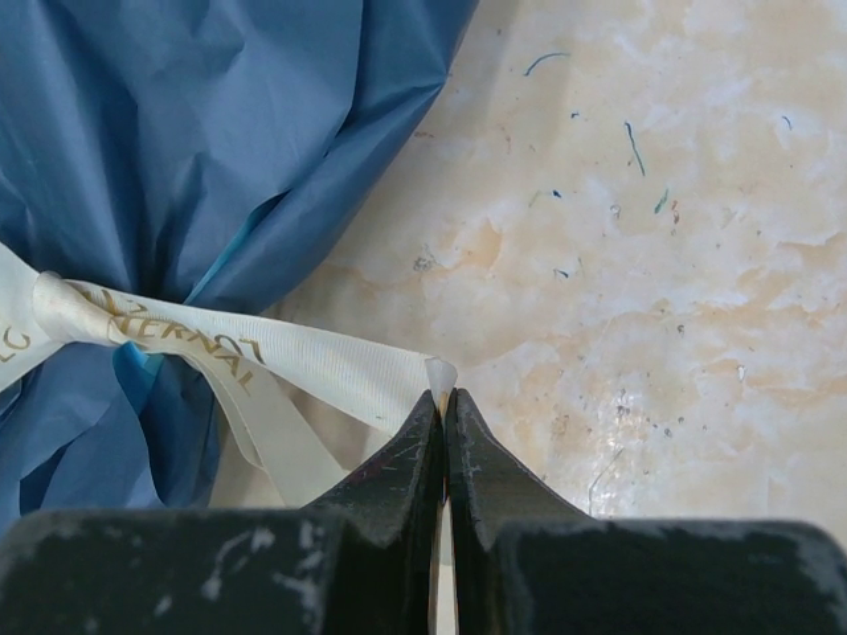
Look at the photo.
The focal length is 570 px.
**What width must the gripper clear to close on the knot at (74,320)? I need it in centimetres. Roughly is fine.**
Approximately 3 centimetres

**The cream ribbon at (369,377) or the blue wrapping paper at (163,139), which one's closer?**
The cream ribbon

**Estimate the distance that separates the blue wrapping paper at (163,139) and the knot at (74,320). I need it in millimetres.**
Approximately 67 millimetres

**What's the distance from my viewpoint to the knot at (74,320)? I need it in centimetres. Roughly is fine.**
Approximately 17 centimetres

